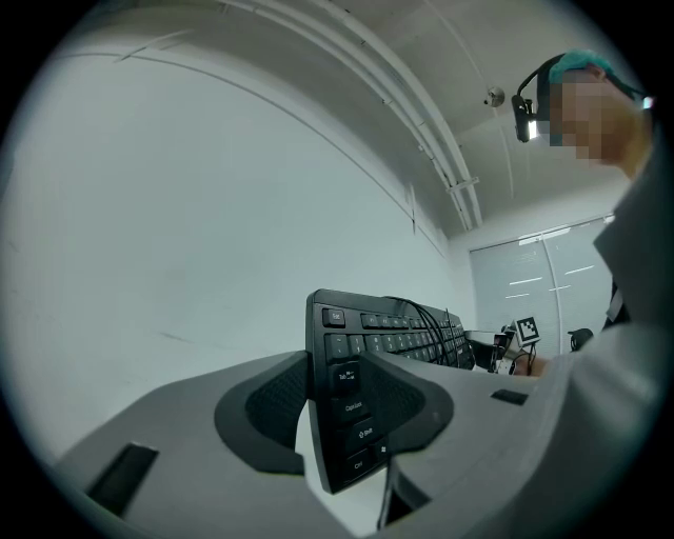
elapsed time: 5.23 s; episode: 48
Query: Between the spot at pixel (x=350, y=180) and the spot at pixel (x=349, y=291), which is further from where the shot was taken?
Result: spot at pixel (x=350, y=180)
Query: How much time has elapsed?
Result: 5.23 s
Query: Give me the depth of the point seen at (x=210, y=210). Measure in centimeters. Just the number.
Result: 39
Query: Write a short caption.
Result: A gripper grasps a black computer keyboard in a pale room.
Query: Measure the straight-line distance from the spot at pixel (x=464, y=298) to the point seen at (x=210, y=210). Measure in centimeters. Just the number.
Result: 266
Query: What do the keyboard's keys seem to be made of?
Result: Black plastic
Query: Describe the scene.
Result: A fisheye view shows a gripper with two dark, textured fingertips holding a black keyboard by one end. A person with a blurred face, wearing a head-mounted device and a teal head covering, is on the right. Behind them are pale walls, ceiling pipes and glass panels.
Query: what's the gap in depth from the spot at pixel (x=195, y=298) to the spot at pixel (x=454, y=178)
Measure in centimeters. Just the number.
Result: 105
